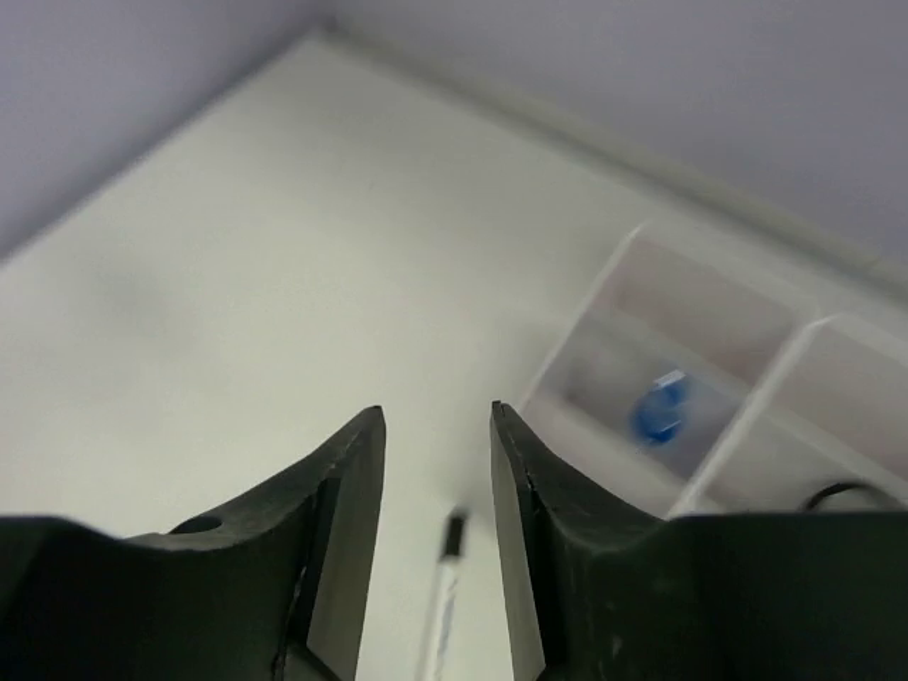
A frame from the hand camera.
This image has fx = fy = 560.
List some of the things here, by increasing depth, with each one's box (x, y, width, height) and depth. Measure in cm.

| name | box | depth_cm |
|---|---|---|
| blue plastic object | [630, 370, 60, 75] | 26.6 |
| black cable | [802, 481, 99, 31] | 27.5 |
| white marker | [416, 509, 52, 172] | 32.5 |
| white divided box | [522, 228, 294, 288] | 33.6 |

